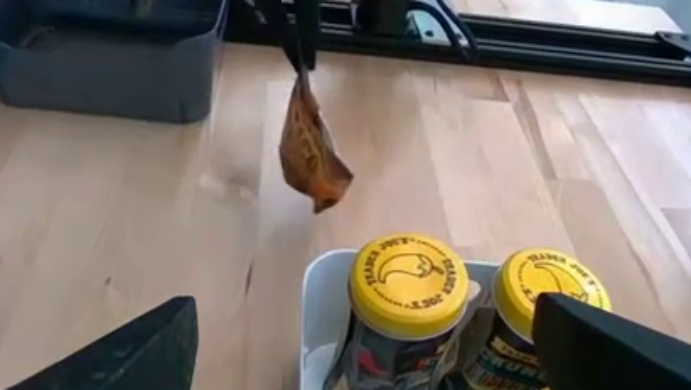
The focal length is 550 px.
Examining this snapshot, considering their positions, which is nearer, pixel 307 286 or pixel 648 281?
pixel 307 286

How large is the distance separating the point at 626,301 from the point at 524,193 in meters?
0.112

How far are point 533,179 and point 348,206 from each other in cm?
16.7

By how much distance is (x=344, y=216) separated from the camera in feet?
1.336

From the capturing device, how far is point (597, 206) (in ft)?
1.516

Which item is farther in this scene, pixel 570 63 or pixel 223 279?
pixel 570 63

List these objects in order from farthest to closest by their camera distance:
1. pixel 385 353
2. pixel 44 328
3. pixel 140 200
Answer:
pixel 140 200 → pixel 44 328 → pixel 385 353

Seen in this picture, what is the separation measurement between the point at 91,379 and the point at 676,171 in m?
0.556

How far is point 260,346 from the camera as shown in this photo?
0.321 meters

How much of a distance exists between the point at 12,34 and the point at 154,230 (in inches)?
9.91

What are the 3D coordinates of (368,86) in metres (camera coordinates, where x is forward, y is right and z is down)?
(0.534, 0.020, -0.101)

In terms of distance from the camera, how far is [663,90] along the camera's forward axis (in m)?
0.617

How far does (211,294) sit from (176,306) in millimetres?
252

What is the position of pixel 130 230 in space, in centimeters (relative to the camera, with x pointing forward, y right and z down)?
(36.5, -14.6, 2.4)

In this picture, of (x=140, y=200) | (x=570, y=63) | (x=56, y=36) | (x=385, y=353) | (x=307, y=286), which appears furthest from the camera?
(x=570, y=63)

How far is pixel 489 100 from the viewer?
55.0 cm

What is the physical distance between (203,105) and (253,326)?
203 mm

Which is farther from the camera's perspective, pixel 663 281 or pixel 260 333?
pixel 663 281

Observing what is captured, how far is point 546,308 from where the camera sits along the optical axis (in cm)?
10.5

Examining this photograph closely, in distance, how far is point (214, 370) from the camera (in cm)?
30.5

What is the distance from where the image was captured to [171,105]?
0.436 meters

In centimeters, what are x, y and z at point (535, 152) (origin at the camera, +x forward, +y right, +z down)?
(50.2, 16.6, -3.6)

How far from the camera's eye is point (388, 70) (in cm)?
56.2
